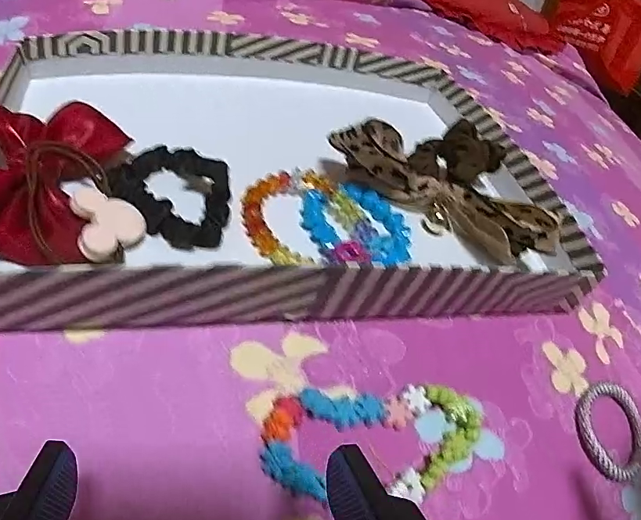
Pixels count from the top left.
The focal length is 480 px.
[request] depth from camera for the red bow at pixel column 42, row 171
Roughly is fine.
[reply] 8 inches
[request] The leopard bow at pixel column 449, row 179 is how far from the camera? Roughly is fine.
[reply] 11 inches
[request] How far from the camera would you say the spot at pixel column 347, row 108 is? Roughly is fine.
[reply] 14 inches
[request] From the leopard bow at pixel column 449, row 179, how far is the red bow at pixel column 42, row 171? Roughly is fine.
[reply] 9 inches
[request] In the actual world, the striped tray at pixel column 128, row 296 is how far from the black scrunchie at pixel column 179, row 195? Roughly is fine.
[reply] 3 inches
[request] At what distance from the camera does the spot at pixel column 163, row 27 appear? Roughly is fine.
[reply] 16 inches
